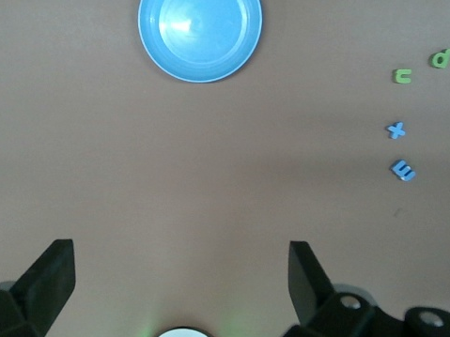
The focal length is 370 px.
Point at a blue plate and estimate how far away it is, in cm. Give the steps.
Location: (199, 19)
Opposite edges: (137, 19), (262, 19)
Apparent size = 262 − 137 = 125 px
True size ≈ 20.1 cm
Depth = focal length × true size / apparent size = 370 × 20.1 / 125 = 59.5 cm
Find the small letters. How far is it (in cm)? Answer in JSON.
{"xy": [404, 75], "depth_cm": 60.9}
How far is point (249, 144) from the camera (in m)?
0.64
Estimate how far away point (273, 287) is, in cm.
68.2
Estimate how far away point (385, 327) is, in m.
0.10
